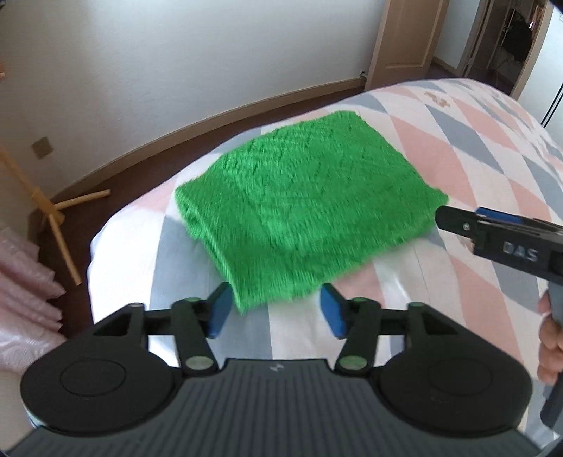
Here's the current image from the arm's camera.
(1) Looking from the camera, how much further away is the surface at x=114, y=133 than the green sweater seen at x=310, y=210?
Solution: The gap is 69.7 cm.
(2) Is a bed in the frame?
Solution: Yes
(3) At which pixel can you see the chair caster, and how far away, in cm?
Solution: I'd need a view that shows the chair caster, and this one doesn't.
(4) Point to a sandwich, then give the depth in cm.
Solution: I can't answer that: there isn't a sandwich in the photo.
